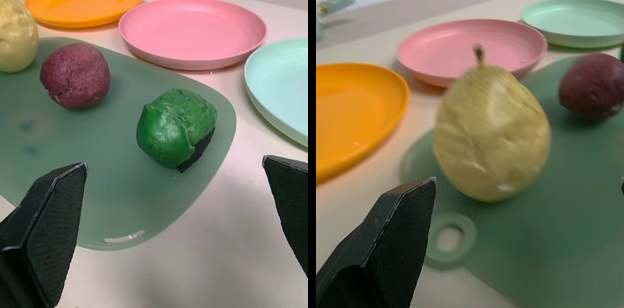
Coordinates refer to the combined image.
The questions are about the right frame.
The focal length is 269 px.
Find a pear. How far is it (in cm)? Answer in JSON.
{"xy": [491, 135], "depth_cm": 13.9}
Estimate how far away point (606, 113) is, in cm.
21.9
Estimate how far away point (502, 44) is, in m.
0.392
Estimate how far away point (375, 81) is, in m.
0.310
